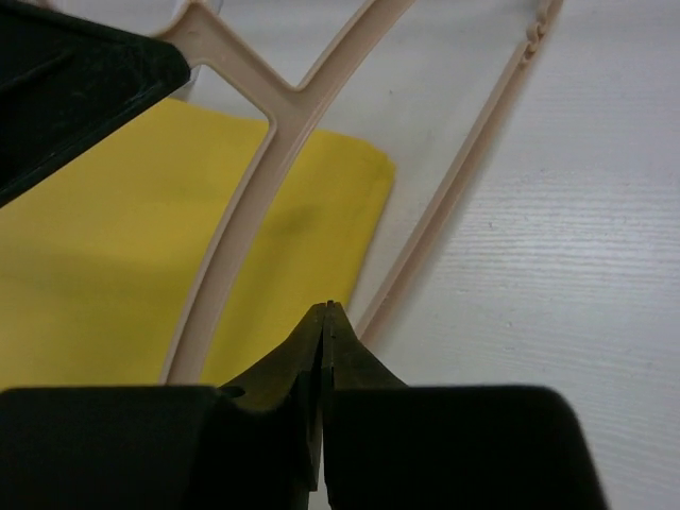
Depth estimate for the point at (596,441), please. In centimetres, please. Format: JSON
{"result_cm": 21.7}

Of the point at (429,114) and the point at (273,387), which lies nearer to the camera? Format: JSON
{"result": "point at (273,387)"}

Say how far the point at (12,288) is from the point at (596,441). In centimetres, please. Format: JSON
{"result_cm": 39.2}

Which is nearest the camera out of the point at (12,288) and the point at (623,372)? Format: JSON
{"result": "point at (623,372)"}

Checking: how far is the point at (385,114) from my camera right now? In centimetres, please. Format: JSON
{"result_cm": 29.8}

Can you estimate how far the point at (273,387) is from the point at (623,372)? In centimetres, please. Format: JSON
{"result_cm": 22.0}

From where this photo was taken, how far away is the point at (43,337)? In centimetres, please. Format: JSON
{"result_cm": 28.8}

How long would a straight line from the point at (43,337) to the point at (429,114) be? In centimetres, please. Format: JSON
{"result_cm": 30.9}

